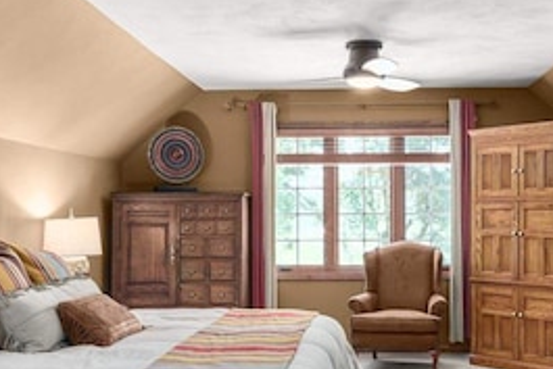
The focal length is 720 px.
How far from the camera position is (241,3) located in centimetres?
423

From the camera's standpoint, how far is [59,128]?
558 centimetres

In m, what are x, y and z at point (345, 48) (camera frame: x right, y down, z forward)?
(0.52, -0.99, 5.24)

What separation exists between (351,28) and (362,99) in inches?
88.2

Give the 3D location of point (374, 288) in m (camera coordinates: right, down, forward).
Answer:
(0.87, 0.92, 6.24)

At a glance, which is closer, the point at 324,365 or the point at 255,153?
the point at 324,365

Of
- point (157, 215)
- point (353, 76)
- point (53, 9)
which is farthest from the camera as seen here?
point (157, 215)

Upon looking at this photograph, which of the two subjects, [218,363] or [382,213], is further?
[382,213]

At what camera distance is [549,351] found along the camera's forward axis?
5.53m

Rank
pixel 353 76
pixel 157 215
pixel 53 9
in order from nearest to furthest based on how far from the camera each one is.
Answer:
1. pixel 53 9
2. pixel 353 76
3. pixel 157 215

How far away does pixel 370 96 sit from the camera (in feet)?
22.6

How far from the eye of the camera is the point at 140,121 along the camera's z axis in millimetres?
6653

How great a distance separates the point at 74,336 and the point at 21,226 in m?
2.02

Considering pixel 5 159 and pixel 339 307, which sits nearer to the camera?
pixel 5 159

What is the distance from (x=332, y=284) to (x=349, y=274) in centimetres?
19

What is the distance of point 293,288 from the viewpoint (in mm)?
6939

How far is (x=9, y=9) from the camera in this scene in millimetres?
3880

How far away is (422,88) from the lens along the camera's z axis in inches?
267

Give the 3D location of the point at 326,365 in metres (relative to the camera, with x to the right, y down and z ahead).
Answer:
(0.23, 0.82, 3.23)

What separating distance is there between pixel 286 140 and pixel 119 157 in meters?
1.59

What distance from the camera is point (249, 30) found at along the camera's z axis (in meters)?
4.81

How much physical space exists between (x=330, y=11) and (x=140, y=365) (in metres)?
2.41

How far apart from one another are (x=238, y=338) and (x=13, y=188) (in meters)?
2.45
